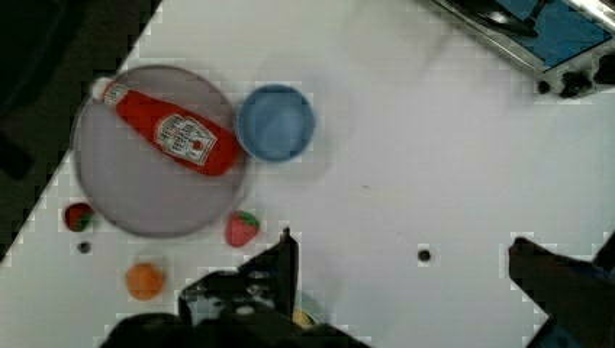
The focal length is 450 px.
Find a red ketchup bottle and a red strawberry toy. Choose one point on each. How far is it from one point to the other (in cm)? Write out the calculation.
Red ketchup bottle: pixel (190, 139), depth: about 57.7 cm
Red strawberry toy: pixel (242, 228), depth: about 60.2 cm
Difference across the image: about 13.3 cm
Depth difference = 60.2 - 57.7 = 2.5 cm
Total distance = sqrt(difference across the image^2 + depth difference^2) = sqrt(13.3^2 + 2.5^2) = 13.5 cm
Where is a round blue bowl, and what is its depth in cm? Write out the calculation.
Position in the image: (274, 121)
Edge pixels: (259, 157), (293, 88)
Apparent size = sqrt((293 - 259)^2 + (157 - 88)^2) = 77 px
Real size: about 10.4 cm
Depth = focal length * real size / apparent size = 450 * 10.4 / 77 = 60.8 cm
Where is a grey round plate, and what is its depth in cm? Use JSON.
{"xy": [161, 200], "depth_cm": 62.2}
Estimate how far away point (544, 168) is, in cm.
65.6
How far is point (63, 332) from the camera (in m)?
0.614
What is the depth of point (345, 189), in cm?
63.7
